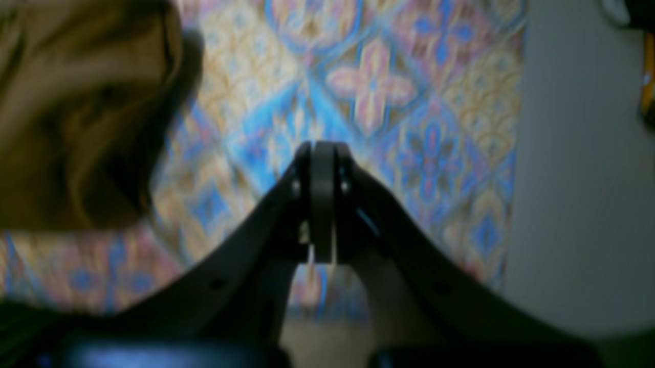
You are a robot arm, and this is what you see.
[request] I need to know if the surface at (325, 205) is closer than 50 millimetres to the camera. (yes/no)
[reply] no
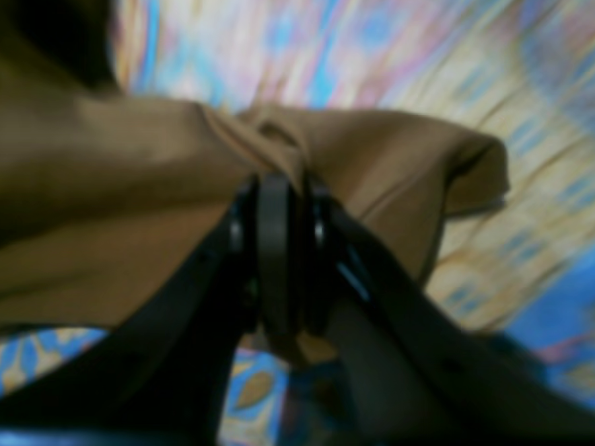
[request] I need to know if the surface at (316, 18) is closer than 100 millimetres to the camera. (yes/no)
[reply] no
